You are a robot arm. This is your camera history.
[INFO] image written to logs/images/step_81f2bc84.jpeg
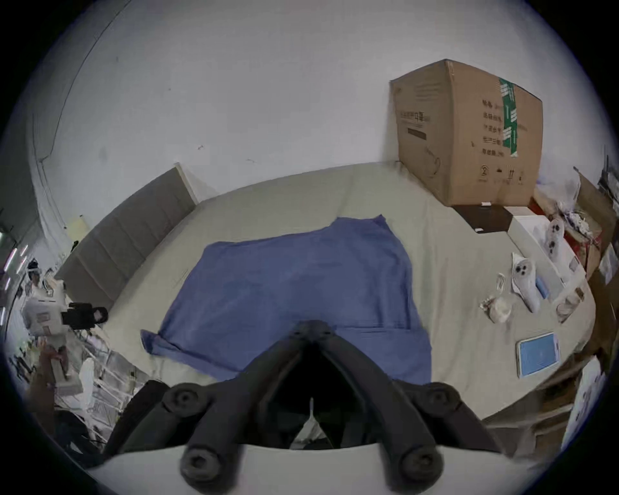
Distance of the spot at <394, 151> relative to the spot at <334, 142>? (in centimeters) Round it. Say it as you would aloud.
Thirty-seven centimetres
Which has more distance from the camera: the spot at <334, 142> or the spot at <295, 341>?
The spot at <334, 142>
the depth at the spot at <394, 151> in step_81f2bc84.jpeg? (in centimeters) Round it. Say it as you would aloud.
Ninety-four centimetres
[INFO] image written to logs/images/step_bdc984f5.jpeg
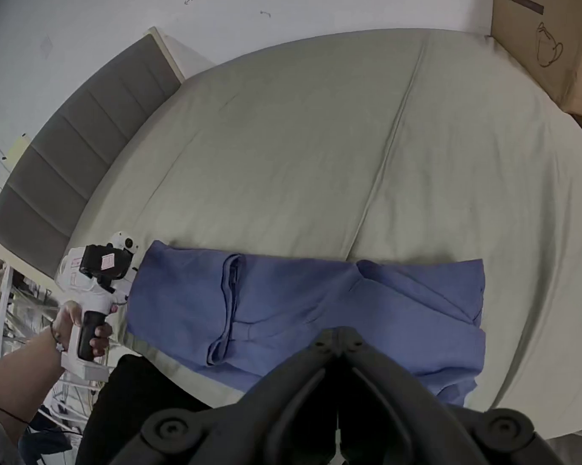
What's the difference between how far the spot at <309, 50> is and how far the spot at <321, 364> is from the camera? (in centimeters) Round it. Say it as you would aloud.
Sixty-two centimetres
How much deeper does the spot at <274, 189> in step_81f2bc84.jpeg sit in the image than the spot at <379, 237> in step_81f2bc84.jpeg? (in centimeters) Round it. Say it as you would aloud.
Fifty-two centimetres
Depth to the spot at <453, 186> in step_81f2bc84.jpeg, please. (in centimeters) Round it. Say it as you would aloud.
Forty-seven centimetres
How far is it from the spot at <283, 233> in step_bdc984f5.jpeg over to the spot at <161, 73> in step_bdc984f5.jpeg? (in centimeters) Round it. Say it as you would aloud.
One hundred twenty-three centimetres
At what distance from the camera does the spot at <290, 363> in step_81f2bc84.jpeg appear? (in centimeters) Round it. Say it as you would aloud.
Seven centimetres
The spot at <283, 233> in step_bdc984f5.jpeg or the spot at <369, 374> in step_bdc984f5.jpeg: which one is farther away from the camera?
The spot at <283, 233> in step_bdc984f5.jpeg
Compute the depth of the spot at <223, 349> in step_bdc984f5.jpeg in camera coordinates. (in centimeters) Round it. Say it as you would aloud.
Twenty-five centimetres
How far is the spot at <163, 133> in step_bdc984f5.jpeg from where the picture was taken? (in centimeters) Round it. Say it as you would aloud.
Seventy-one centimetres
